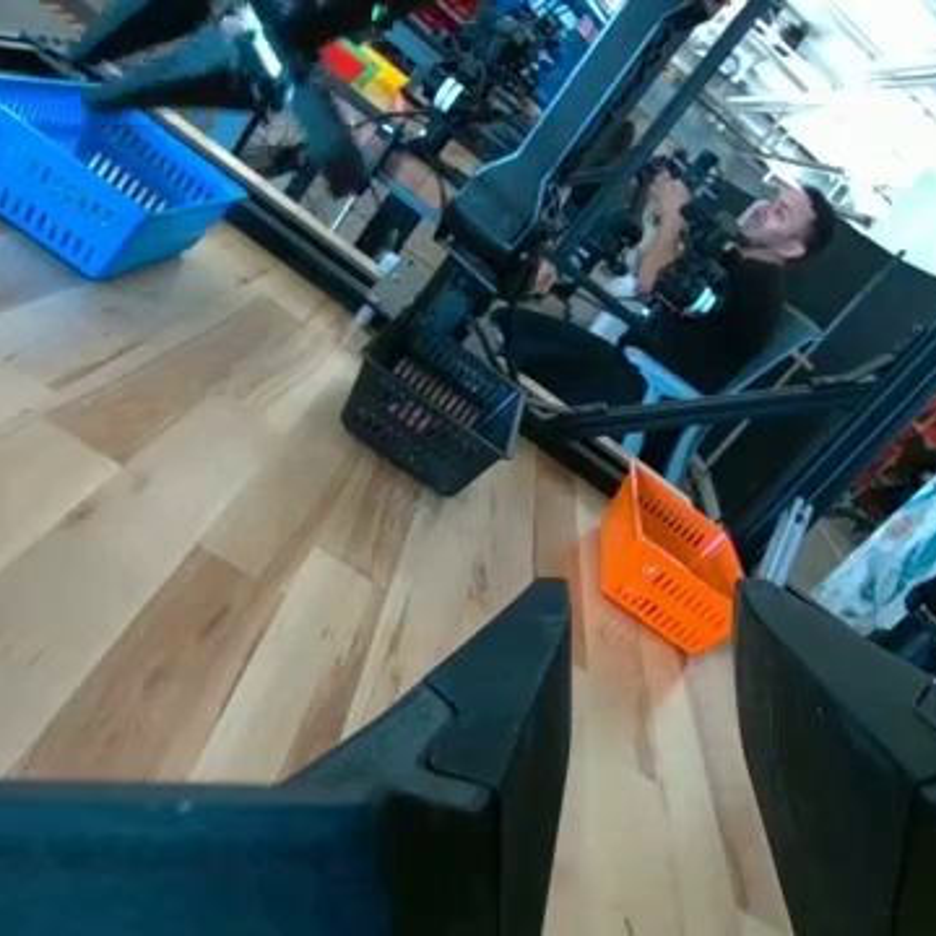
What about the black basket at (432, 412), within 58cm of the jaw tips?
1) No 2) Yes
2

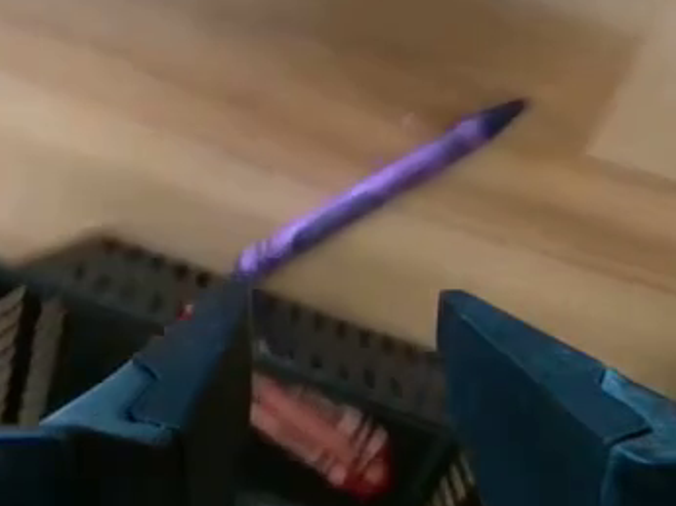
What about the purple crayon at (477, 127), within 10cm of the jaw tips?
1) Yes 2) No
1

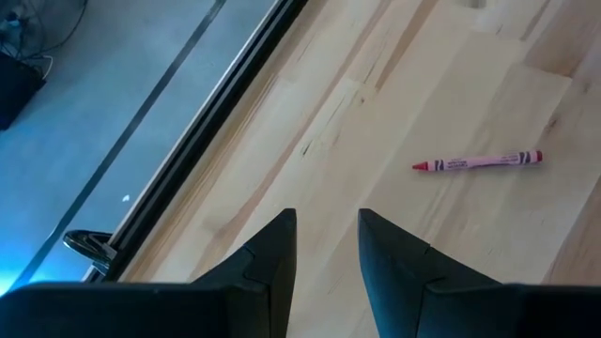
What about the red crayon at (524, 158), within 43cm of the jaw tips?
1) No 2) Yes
2

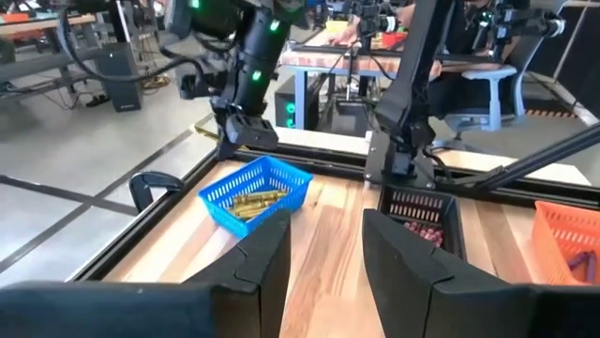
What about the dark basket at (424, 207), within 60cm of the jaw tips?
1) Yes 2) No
1

